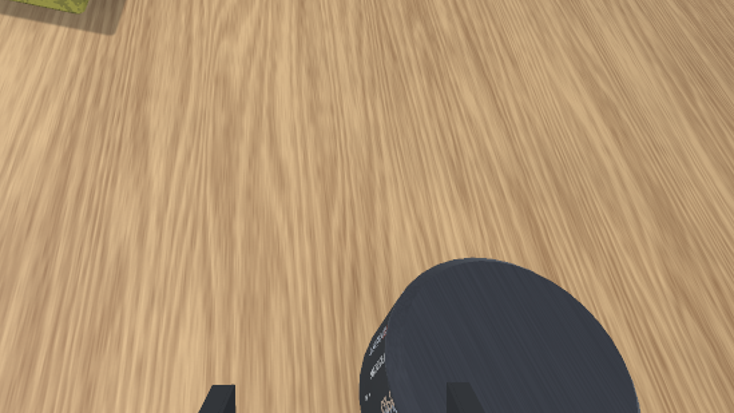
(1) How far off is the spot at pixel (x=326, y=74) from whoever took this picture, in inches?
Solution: About 11.9 inches
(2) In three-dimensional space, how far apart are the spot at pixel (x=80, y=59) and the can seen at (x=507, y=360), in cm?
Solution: About 21.0 centimeters
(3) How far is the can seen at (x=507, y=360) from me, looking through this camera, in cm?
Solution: About 18.5 centimeters
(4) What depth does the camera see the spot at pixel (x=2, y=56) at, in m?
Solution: About 0.246 meters
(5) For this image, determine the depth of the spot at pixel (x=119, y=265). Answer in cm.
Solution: About 20.4 centimeters
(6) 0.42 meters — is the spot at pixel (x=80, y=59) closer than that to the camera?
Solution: Yes
